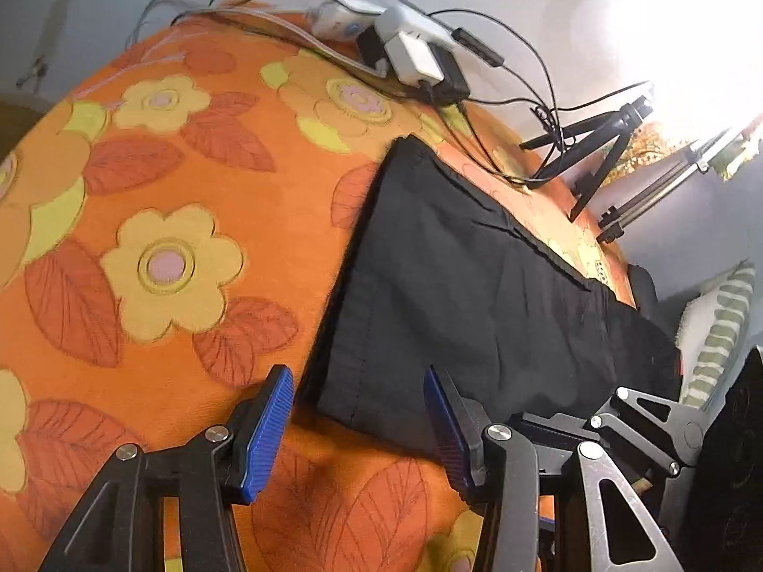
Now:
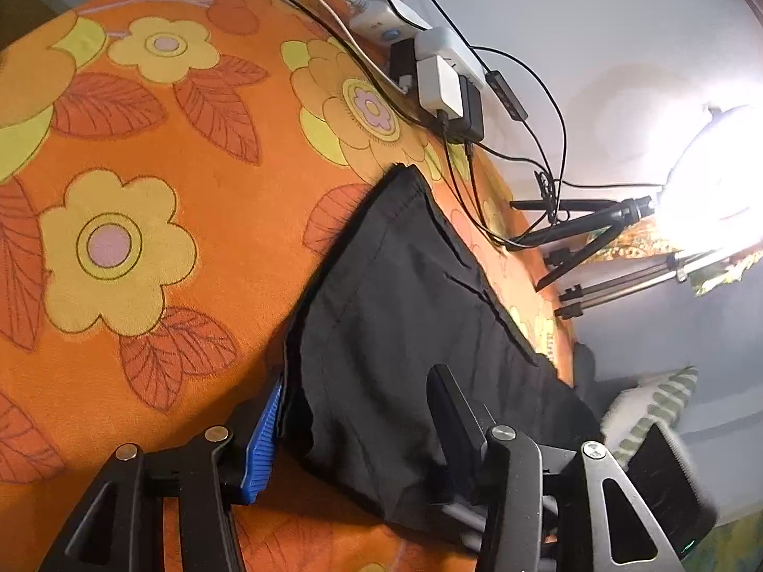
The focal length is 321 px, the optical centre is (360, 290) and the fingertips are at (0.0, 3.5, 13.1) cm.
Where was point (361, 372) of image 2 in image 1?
[414, 320]
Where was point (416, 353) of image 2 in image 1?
[462, 295]
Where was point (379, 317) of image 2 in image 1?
[418, 269]
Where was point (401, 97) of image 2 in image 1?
[382, 81]
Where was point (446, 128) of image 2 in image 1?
[432, 94]
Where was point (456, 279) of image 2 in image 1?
[484, 223]
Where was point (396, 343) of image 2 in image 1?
[441, 288]
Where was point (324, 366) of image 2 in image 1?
[370, 325]
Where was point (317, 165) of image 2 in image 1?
[326, 158]
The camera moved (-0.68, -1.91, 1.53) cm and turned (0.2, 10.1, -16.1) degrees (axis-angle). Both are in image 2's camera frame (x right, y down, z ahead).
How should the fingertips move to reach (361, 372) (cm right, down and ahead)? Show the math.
In image 1: (414, 320)
Lens distortion: small
With the camera's turn undone = (414, 320) rotated by (-0.2, -10.1, 16.1) degrees = (347, 327)
Parallax in y = 327 - 372 = -45 px
Pixels from centre = 327 - 290 = 37 px
Depth = (focal length · move down - pixels from centre · move ahead) / parallax = (321 · (-1.91) - 37 · 1.53) / (-45) = (-613.11 - 56.61) / (-45) = -669.72 / (-45) = 14.9 cm
Right of the camera = (x - centre x) · depth / focal length = (361 - 360) · 14.9 / 321 = 0.0 cm
Down from the camera = (y - centre y) · depth / focal length = (372 - 290) · 14.9 / 321 = 3.8 cm
Offset = (right, down, depth) - fingertips = (0.0, 3.8, 14.9) - (0.0, 3.5, 13.1) = (0.0, 0.3, 1.8) cm
If I closed now, would that point be between the fingertips? no
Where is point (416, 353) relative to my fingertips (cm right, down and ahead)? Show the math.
In image 1: (462, 295)
Lens distortion: small
With the camera's turn undone = (462, 295) rotated by (-0.2, -10.1, 16.1) degrees = (398, 315)
Parallax in y = 315 - 353 = -38 px
Pixels from centre = 315 - 290 = 25 px
Depth = (focal length · move down - pixels from centre · move ahead) / parallax = (321 · (-1.91) - 25 · 1.53) / (-38) = (-613.11 - 38.25) / (-38) = -651.36 / (-38) = 17.1 cm
Right of the camera = (x - centre x) · depth / focal length = (416 - 360) · 17.1 / 321 = 3.0 cm
Down from the camera = (y - centre y) · depth / focal length = (353 - 290) · 17.1 / 321 = 3.4 cm
Offset = (right, down, depth) - fingertips = (3.0, 3.4, 17.1) - (0.0, 3.5, 13.1) = (3.0, -0.1, 4.0) cm
If I closed now, would that point be between the fingertips? no
